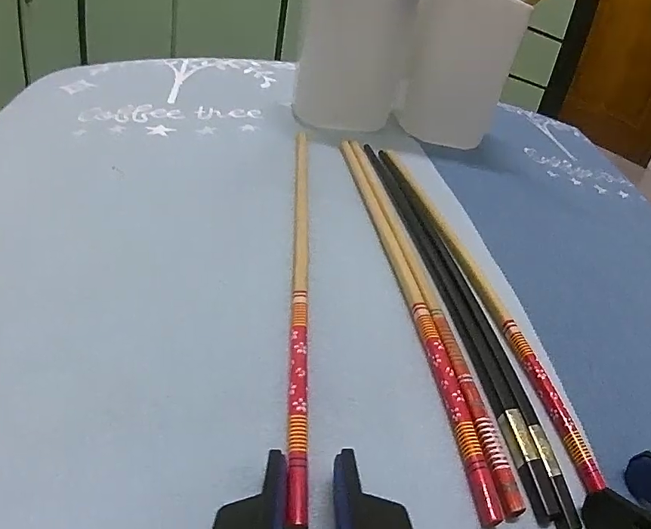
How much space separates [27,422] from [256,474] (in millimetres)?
75

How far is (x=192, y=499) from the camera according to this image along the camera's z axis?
0.358 ft

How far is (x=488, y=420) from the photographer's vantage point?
0.14 m

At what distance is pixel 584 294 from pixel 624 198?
19.4 cm

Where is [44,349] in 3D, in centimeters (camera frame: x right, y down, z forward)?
(-9.7, 2.6, 13.8)

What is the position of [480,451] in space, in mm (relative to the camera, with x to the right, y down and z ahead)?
(49, 56, 129)

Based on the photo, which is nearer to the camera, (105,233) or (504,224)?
(105,233)

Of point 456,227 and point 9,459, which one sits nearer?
point 9,459

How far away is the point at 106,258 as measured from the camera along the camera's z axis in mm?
178

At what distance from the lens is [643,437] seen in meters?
0.15

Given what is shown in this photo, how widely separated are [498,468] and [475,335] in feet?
0.19

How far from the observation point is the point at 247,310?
0.17 m

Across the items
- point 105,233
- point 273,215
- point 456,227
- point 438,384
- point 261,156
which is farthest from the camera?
point 261,156

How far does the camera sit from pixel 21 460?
106 mm

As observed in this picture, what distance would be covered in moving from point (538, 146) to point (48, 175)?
1.234 feet

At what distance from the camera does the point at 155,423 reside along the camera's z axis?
4.92 inches

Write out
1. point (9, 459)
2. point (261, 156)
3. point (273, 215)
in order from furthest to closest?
point (261, 156), point (273, 215), point (9, 459)

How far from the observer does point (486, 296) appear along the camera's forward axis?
0.19m

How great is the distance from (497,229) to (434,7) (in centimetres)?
14.6

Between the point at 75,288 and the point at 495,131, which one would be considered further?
the point at 495,131

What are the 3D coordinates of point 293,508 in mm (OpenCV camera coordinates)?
(-8, 63, 108)

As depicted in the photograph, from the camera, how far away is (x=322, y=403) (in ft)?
0.46

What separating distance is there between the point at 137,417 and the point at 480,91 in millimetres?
291
